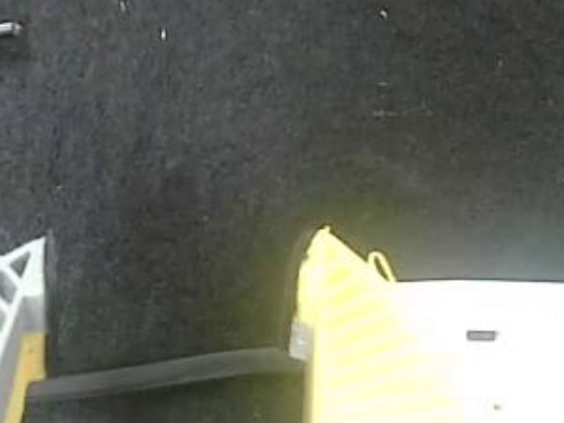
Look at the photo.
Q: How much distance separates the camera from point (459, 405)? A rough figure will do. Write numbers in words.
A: Ninety-eight millimetres.
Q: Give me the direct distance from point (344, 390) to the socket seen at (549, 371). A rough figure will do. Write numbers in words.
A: Sixty-nine millimetres.
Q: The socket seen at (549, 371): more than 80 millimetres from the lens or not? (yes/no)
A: Yes.
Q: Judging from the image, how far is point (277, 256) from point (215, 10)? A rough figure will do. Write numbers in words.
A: Forty-nine millimetres.
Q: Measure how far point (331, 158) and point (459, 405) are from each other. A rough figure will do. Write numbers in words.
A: Seventy-six millimetres.
